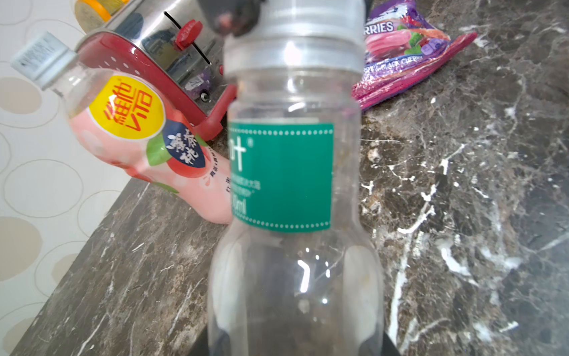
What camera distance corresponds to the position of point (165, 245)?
32.4 cm

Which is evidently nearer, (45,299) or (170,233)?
(170,233)

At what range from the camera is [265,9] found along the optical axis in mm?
51

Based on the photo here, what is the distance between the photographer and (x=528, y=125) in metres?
0.168

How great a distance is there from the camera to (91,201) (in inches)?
19.56

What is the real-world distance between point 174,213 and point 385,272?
30.7cm

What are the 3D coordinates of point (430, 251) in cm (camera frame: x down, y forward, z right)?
(5.0, 16.2, 10.7)

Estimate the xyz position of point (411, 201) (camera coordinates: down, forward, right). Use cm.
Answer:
(1.8, 18.5, 10.6)

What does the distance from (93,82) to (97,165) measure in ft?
1.454

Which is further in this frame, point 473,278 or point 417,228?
point 417,228

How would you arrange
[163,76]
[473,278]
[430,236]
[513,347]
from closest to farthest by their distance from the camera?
[513,347], [473,278], [430,236], [163,76]

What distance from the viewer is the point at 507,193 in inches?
6.09

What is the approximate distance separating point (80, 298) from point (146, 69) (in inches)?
13.74

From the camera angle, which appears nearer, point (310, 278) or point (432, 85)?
point (310, 278)

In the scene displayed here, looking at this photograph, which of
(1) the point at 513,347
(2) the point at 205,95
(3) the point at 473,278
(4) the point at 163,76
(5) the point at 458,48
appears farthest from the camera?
(2) the point at 205,95

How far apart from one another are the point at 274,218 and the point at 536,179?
0.199 meters

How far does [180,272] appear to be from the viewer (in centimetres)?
28.4

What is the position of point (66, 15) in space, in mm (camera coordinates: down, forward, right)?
(-300, 453, -431)

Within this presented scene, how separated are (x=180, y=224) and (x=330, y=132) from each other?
32.9 centimetres

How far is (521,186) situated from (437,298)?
3.75 inches

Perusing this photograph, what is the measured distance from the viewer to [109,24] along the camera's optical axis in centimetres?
29.9

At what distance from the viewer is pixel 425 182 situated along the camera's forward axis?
186 millimetres

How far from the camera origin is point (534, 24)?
20.6cm
